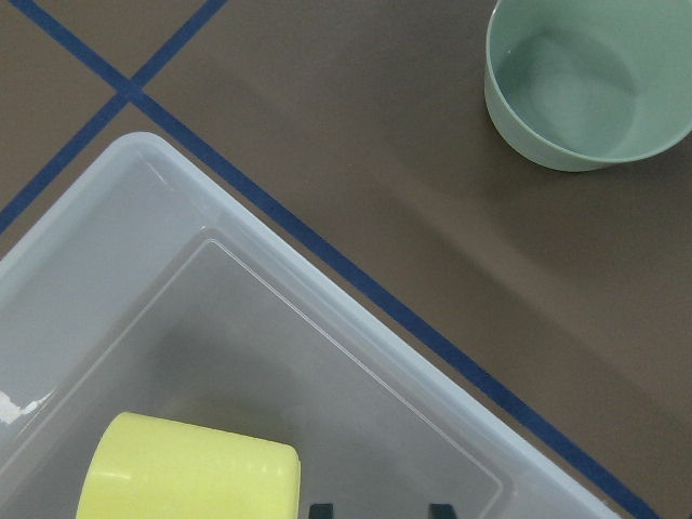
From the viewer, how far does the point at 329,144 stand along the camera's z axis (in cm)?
29.7

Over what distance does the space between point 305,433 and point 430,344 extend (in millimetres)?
82

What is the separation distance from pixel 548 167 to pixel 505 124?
40 millimetres

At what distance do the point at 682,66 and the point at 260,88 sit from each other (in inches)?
9.52

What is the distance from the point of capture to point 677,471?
264mm

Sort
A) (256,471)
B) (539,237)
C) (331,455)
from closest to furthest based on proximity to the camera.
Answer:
(256,471) → (331,455) → (539,237)

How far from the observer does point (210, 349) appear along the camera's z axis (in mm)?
275

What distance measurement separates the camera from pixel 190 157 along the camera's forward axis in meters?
0.296

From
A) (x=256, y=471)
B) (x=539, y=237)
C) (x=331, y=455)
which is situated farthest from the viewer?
(x=539, y=237)

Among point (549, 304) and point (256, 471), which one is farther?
point (549, 304)

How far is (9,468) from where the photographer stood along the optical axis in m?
0.263

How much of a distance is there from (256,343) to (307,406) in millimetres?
44

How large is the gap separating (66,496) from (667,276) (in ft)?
1.140

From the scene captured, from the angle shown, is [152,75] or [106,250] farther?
[152,75]

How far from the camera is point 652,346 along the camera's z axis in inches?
10.88

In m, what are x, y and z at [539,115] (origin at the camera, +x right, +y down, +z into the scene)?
(0.115, -0.088, 0.300)

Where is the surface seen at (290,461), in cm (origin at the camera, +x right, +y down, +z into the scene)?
(-2.3, 8.1, 20.5)

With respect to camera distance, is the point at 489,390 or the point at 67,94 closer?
the point at 489,390

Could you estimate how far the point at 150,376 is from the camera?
0.272 m

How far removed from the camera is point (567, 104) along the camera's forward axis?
0.302 meters

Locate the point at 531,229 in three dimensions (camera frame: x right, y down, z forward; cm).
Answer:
(10.6, -1.9, 28.8)

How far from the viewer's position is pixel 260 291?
0.280 m

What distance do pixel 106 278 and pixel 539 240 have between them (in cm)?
24.5
